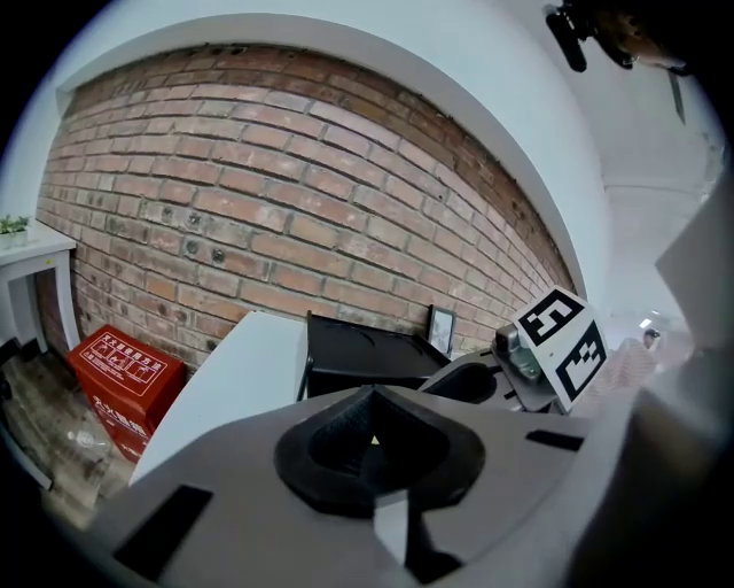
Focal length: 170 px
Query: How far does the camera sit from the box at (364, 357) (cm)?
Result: ~22.0 centimeters
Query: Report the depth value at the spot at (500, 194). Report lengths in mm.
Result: ~482 millimeters
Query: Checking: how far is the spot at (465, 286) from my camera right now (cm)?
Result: ~52.8 centimeters
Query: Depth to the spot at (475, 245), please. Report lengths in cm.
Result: ~50.0 centimeters
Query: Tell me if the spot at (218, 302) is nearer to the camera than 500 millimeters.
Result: yes
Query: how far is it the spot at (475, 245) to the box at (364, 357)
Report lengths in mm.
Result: ~514 millimeters
